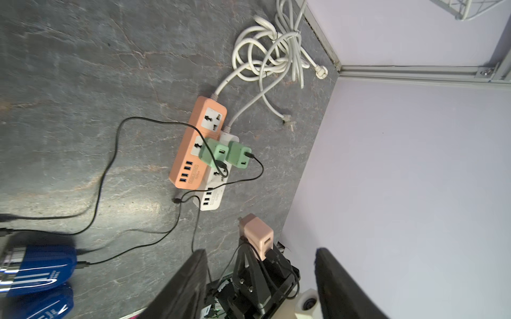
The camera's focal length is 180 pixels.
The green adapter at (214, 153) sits 22 cm from the gripper's fingertips.
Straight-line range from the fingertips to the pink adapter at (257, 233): 14 cm.
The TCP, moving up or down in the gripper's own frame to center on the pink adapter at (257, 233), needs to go 10 cm down.
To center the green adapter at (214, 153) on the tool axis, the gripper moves 7 cm left and 4 cm down.
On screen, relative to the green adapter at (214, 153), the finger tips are lower.
